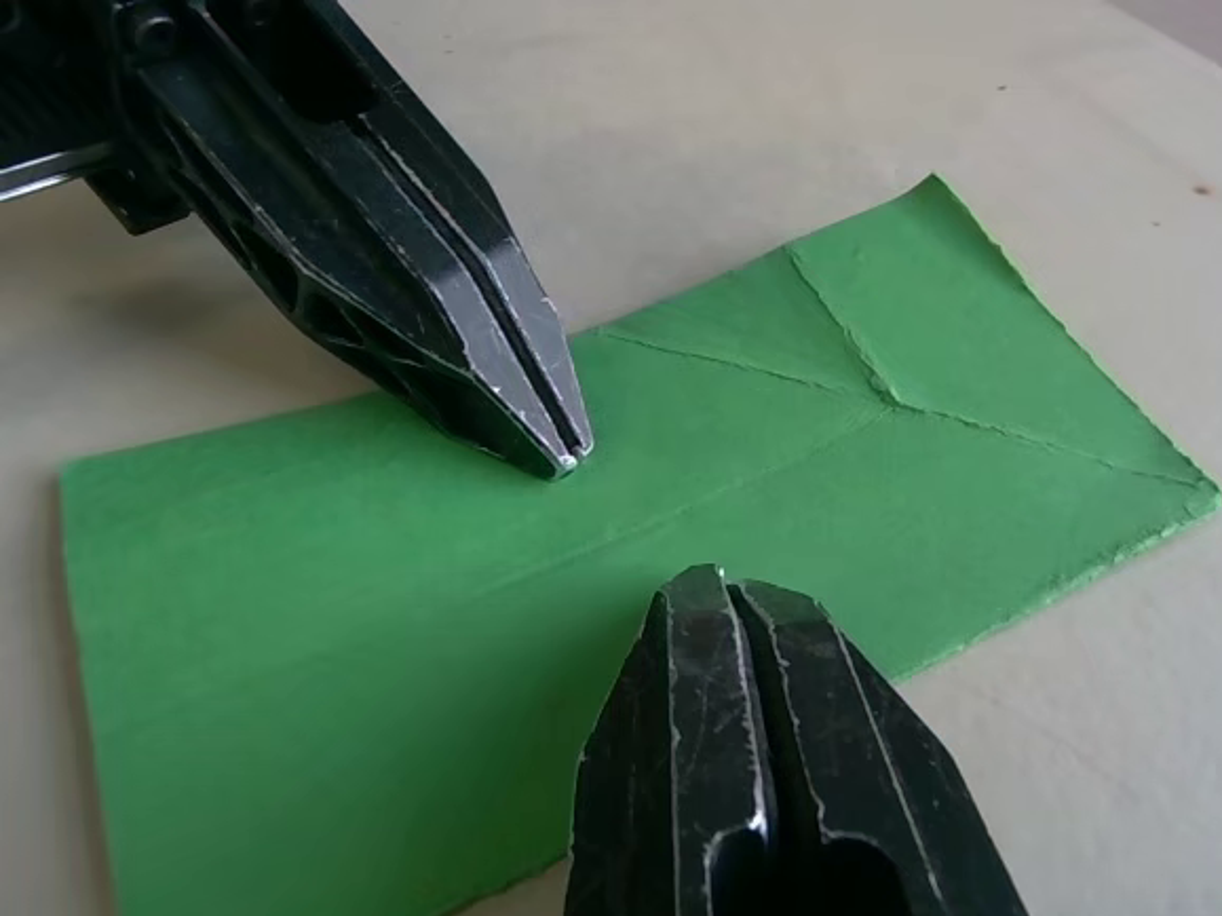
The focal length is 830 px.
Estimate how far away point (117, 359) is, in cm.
12.5
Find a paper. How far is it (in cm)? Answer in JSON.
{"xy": [359, 632], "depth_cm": 10.0}
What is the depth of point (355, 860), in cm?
8.5
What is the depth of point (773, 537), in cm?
11.4
